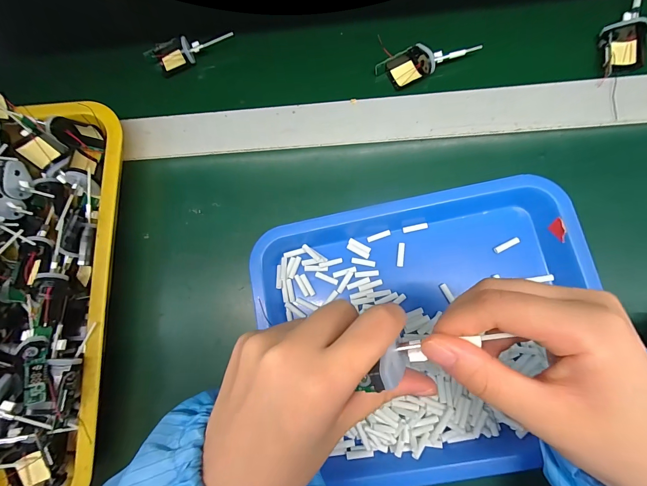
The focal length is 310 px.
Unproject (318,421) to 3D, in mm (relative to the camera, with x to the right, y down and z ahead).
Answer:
(-2, 72, 124)

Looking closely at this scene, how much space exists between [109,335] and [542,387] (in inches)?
14.02

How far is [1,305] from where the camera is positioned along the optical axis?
29.4 centimetres

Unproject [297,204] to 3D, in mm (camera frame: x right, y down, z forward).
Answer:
(-27, -40, 322)

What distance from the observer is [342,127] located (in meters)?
0.32

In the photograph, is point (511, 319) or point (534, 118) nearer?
point (511, 319)

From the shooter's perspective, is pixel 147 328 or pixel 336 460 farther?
pixel 147 328

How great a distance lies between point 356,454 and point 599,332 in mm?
216

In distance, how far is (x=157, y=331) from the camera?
0.30 m

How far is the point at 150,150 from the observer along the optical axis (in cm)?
33.7

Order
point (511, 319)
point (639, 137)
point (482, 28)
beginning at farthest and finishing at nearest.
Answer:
point (482, 28), point (639, 137), point (511, 319)

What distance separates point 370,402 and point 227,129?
29.8 centimetres

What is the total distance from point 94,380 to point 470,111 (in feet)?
1.41

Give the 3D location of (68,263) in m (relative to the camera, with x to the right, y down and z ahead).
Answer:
(-0.246, 0.020, 0.296)

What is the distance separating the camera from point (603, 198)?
288mm

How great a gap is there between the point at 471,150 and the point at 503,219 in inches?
2.99

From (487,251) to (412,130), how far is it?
13.9 centimetres

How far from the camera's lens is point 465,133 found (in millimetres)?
307

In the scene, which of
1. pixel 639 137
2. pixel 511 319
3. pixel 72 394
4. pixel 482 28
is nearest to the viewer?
pixel 511 319

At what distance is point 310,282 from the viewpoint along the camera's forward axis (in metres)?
0.29

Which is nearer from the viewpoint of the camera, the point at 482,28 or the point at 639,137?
the point at 639,137

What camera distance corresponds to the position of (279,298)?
0.29 metres

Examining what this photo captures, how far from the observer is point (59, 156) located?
304 millimetres
